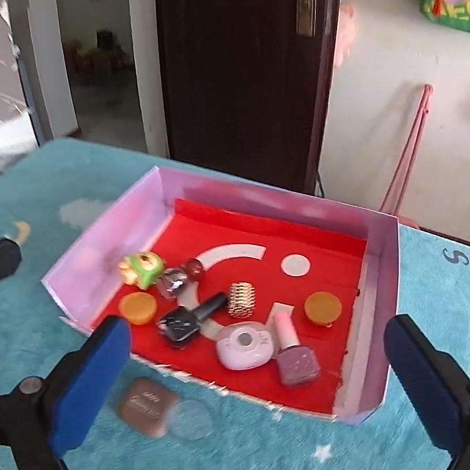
nearer the camera, the dark nail polish bottle at x=189, y=318 or the brown case at x=145, y=405 - The brown case
the white round case at x=246, y=345–the mauve polish bottle at x=294, y=355 distance - 1.7 inches
depth order the mauve polish bottle at x=294, y=355 vs the green duck toy - farther - The green duck toy
the white round case at x=246, y=345 width - 2.0 inches
